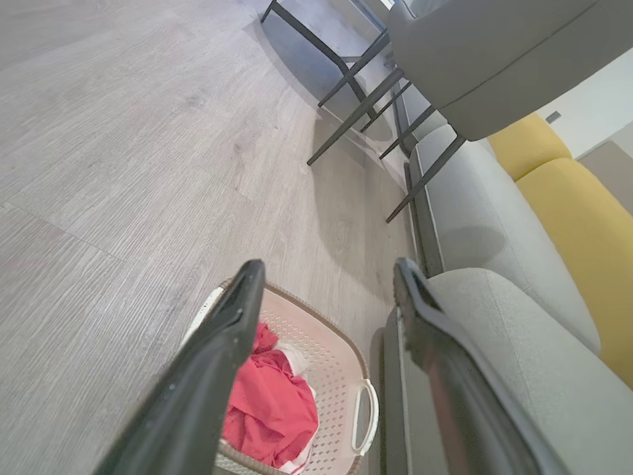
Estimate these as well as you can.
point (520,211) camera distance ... 122.0cm
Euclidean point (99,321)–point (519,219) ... 126.9cm
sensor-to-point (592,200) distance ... 151.8cm
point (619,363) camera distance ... 119.4cm
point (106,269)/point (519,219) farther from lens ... point (519,219)
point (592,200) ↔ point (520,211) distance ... 66.7cm
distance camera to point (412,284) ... 9.6cm
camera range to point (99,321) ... 48.7cm
